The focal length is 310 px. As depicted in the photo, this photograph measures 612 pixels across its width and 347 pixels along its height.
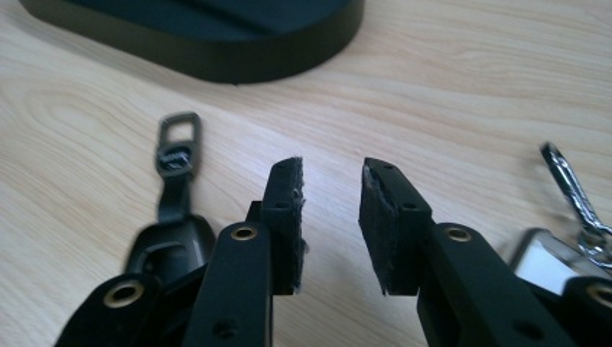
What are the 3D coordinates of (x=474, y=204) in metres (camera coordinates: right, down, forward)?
(0.074, 0.014, 0.137)

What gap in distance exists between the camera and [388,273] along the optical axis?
0.078 metres

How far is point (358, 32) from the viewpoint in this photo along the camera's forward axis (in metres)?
0.206

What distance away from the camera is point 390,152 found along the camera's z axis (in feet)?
0.506

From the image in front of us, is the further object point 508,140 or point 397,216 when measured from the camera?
point 508,140

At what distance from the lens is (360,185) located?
14.5 cm

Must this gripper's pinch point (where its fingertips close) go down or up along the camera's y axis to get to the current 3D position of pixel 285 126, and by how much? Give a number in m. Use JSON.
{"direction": "up", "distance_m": 0.031}

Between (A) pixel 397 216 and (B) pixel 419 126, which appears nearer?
(A) pixel 397 216

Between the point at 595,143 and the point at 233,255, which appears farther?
the point at 595,143

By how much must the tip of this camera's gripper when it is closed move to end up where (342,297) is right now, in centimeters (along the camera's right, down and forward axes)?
(0.5, 4.1, 0.7)

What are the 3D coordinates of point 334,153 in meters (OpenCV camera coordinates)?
(0.014, -0.009, 0.156)

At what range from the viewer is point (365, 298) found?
11.9cm

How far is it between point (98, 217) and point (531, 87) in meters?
0.233

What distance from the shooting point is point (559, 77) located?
0.175m

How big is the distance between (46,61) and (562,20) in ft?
1.115

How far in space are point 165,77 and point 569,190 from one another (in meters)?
0.215

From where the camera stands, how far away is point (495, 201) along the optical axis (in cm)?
13.7

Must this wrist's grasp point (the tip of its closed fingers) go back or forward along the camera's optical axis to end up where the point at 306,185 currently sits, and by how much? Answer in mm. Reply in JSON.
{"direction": "forward", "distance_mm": 34}

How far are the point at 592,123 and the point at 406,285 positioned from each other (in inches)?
6.04

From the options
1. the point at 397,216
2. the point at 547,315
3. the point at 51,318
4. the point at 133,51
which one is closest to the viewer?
the point at 547,315

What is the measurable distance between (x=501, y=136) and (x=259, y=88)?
131 millimetres

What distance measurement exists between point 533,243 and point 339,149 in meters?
0.087

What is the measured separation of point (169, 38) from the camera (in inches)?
6.75

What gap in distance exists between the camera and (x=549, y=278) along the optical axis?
0.110m

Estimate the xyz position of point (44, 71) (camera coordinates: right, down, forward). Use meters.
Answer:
(-0.170, -0.066, 0.202)

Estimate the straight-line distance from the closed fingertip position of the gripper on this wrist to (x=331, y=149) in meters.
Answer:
0.048

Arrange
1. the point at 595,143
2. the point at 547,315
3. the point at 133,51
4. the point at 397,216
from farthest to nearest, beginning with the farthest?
the point at 133,51
the point at 595,143
the point at 397,216
the point at 547,315
